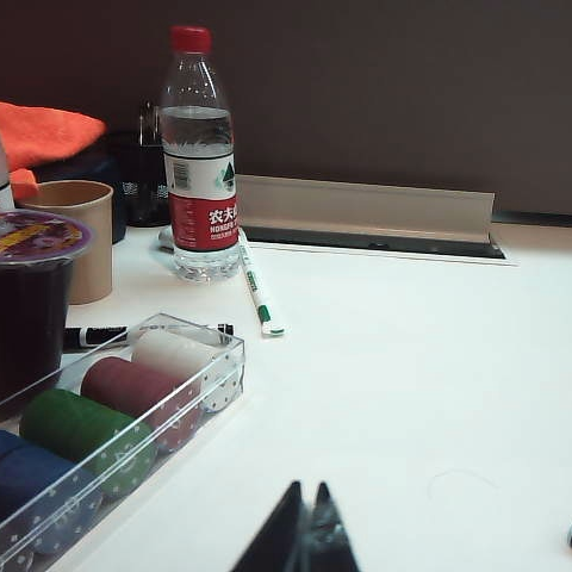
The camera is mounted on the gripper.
With respect to the fingertips, the dark cup seen at (16,310) shows up on the left side of the frame.
the dark cup seen at (16,310) is the destination; in depth from the camera, the green-and-white pen seen at (257,292) goes closer
Direction to move the gripper sideways, away from the green-and-white pen seen at (257,292): right.
